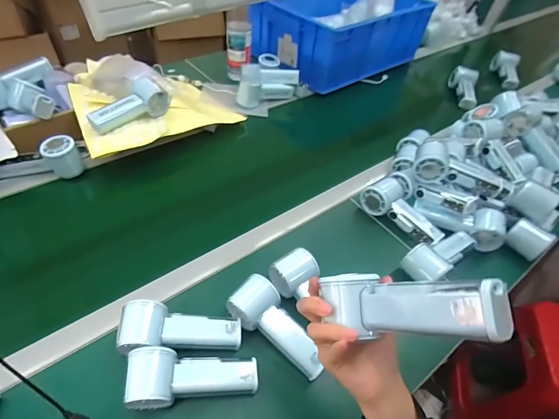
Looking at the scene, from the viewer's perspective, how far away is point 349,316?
29.2 cm

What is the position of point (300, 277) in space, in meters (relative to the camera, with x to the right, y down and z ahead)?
(0.029, 0.100, 0.475)

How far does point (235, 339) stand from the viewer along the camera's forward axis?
41.5 cm

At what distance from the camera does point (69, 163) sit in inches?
23.86

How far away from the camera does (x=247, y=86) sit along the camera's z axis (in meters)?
0.84

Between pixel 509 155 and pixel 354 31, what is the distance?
0.48 metres

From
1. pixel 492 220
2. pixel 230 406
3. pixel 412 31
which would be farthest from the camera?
pixel 412 31

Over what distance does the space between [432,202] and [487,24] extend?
1.36 meters

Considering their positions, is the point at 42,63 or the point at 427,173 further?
the point at 42,63

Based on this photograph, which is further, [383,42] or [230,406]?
[383,42]

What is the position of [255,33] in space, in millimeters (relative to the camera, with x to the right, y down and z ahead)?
(-78, -528, 1049)

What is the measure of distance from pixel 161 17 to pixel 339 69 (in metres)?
0.78

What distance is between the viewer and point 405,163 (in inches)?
27.54

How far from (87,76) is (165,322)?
25.34 inches

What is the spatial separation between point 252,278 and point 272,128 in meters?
0.65

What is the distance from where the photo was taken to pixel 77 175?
2.064 ft

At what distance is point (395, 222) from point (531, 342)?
59.8 cm

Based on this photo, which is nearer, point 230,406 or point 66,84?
point 230,406

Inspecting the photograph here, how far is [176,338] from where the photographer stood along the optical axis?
1.307 feet

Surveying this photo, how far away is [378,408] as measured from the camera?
31.7 cm

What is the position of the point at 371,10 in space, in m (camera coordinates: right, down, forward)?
(0.274, -0.598, 1.077)

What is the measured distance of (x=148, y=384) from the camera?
13.56 inches

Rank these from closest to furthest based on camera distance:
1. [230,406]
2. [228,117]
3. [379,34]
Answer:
[230,406] → [228,117] → [379,34]
